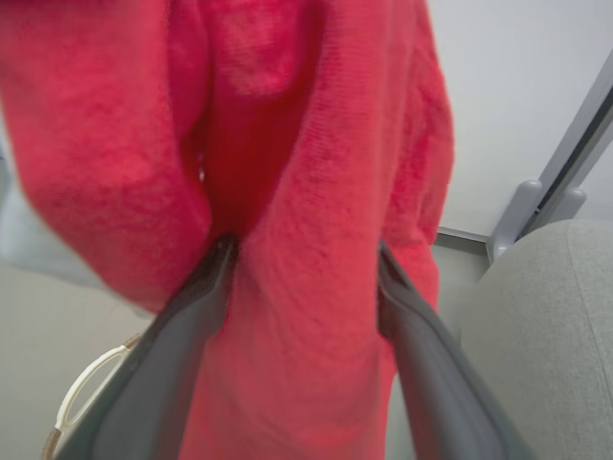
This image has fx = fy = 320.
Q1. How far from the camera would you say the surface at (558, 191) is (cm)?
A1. 60.1

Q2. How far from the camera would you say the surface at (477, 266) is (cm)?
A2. 75.1

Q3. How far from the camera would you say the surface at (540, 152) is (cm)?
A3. 56.2

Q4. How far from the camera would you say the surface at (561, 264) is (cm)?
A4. 33.1

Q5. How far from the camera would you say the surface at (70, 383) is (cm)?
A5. 52.9

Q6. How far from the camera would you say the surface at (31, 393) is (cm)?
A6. 51.2

